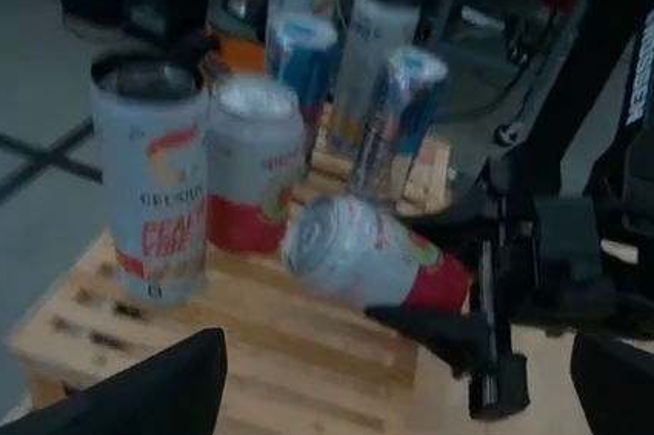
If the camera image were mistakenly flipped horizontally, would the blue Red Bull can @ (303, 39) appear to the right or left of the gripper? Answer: right
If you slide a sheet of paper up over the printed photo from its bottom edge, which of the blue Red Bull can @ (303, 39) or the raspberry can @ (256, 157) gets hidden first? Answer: the raspberry can
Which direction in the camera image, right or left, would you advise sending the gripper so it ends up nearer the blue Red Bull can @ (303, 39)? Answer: left
